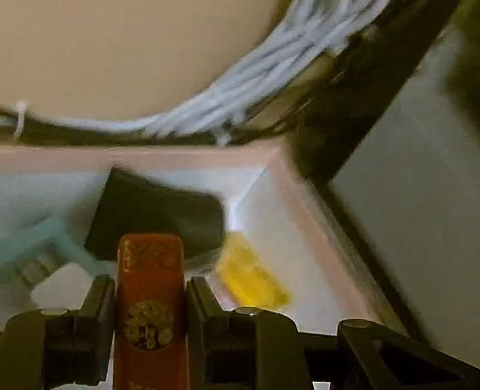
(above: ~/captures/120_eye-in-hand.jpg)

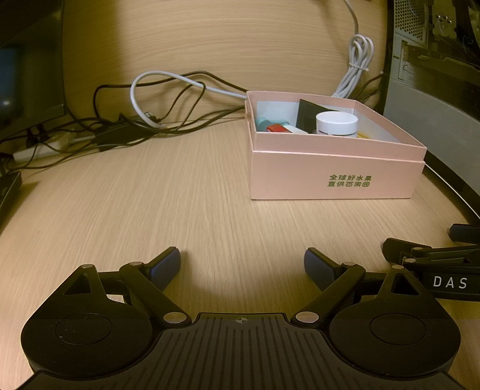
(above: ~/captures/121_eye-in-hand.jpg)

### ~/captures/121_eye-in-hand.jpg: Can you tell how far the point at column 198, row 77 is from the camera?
It's roughly 36.6 centimetres from the lens.

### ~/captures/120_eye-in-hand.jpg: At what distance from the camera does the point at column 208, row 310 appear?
Approximately 11.3 centimetres.

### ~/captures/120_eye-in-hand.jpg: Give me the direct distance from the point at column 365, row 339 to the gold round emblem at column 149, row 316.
Roughly 6.2 centimetres.

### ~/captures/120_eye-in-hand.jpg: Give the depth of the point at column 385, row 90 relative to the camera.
That's 31.6 centimetres.

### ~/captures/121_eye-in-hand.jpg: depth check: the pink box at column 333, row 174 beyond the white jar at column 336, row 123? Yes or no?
No

